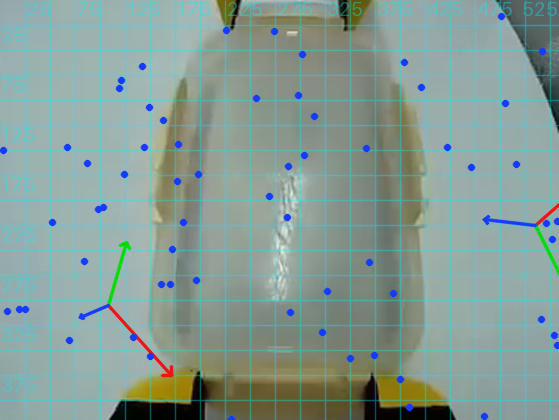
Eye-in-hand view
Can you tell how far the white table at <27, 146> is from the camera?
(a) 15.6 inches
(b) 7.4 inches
b
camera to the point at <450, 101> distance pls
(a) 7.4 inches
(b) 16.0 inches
a
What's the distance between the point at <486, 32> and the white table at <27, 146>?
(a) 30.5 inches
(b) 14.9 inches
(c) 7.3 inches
b
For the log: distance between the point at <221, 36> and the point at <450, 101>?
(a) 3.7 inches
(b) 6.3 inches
b
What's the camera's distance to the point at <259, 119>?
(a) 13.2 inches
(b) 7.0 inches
b
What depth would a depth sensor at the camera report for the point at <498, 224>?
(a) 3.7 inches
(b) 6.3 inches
b
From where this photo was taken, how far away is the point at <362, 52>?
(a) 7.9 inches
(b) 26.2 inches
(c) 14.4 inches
a
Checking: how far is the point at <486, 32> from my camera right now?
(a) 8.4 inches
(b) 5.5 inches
a
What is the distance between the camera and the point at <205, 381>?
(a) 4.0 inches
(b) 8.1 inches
a
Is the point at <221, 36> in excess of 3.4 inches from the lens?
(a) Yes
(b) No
a
